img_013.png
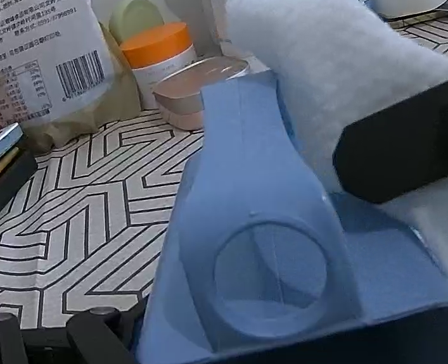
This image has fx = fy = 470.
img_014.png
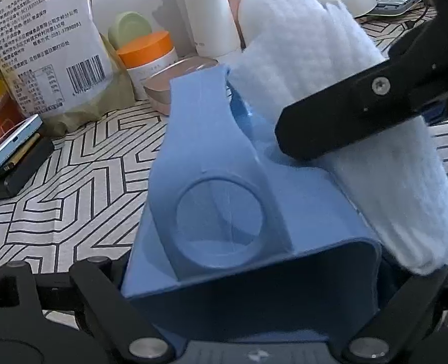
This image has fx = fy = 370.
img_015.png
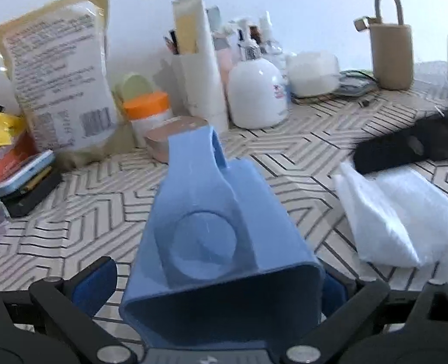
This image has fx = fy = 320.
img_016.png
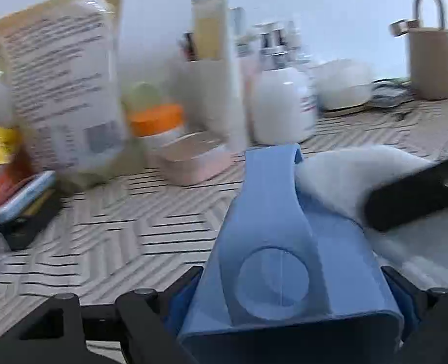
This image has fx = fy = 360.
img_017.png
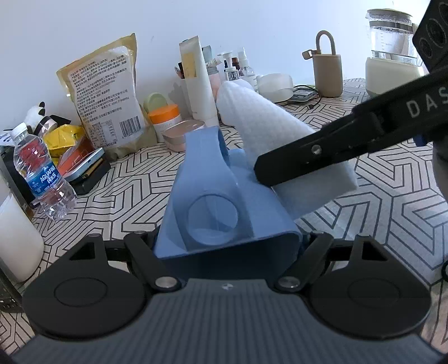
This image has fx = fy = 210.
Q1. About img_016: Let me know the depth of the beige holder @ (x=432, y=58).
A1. 428 millimetres.

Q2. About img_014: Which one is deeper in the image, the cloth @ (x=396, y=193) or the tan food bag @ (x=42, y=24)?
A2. The tan food bag.

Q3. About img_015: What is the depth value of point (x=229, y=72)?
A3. 385 millimetres.

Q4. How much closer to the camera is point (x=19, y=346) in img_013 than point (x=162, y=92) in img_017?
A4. 356 millimetres.

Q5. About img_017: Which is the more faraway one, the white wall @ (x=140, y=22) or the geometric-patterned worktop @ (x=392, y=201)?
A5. The white wall.

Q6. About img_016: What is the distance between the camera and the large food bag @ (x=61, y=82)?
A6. 353 millimetres.

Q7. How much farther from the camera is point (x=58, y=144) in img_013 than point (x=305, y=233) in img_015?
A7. 179 millimetres.

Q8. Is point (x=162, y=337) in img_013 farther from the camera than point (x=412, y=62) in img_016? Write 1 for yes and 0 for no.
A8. 0

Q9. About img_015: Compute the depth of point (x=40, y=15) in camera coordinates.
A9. 312 millimetres.

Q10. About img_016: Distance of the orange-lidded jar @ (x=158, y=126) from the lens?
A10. 396 millimetres.

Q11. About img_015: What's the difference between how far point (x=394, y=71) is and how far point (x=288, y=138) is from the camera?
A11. 82 millimetres.

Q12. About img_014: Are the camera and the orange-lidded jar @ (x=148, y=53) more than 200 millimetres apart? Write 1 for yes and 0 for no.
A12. 1

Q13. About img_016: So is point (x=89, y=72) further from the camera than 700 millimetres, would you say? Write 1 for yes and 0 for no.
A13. 0

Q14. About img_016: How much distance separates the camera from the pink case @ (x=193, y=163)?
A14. 345 millimetres.

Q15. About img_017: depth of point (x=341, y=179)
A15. 99 millimetres.

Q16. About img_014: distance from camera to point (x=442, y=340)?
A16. 58 millimetres.

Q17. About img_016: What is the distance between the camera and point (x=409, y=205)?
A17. 125 millimetres.

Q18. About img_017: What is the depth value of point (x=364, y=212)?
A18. 153 millimetres.

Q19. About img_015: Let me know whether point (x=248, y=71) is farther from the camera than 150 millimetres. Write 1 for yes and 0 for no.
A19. 1

